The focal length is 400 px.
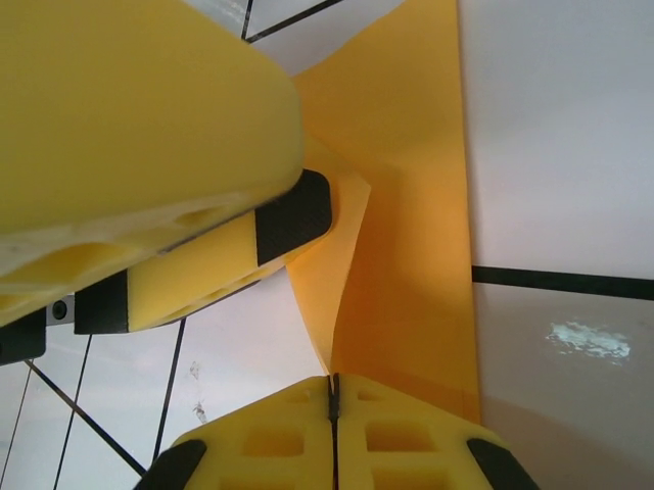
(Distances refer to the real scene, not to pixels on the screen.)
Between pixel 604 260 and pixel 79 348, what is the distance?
0.276 meters

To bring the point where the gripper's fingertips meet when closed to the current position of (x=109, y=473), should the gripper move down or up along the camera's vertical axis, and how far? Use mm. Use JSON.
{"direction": "down", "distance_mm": 74}

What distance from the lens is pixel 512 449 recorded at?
0.278 ft

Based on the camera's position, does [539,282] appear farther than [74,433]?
No

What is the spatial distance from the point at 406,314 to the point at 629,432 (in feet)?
0.164

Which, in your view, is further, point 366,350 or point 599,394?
point 366,350

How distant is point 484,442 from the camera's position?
0.062 meters

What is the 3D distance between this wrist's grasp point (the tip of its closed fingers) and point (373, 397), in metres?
0.017

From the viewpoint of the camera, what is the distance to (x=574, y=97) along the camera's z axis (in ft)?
0.297

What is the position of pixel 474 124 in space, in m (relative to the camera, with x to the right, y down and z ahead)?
(0.039, -0.033, 0.105)

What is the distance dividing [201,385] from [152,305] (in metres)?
0.065

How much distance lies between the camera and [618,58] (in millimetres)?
86

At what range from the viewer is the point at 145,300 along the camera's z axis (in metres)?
0.109

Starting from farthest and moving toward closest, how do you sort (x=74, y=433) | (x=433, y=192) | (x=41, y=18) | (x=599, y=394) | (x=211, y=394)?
(x=74, y=433) > (x=211, y=394) > (x=433, y=192) > (x=599, y=394) > (x=41, y=18)

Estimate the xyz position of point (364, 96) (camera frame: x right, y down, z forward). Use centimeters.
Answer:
(1.2, -5.0, 13.1)

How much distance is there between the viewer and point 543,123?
94 mm

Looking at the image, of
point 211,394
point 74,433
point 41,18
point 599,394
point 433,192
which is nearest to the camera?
point 41,18

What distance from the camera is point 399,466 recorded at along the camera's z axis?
0.057m

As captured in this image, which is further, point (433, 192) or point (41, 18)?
point (433, 192)

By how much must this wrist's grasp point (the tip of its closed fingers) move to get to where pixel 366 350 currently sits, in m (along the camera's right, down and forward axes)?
(0.009, -0.007, 0.017)

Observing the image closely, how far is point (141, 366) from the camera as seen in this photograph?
194 millimetres

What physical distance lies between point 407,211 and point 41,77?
0.090 metres

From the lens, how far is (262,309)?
0.145 meters

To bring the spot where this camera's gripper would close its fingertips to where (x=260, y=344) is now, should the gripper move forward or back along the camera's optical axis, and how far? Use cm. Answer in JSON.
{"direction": "forward", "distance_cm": 4.9}

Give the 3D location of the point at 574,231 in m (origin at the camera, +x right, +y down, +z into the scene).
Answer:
(0.053, -0.004, 0.085)

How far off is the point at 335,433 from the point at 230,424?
0.018m
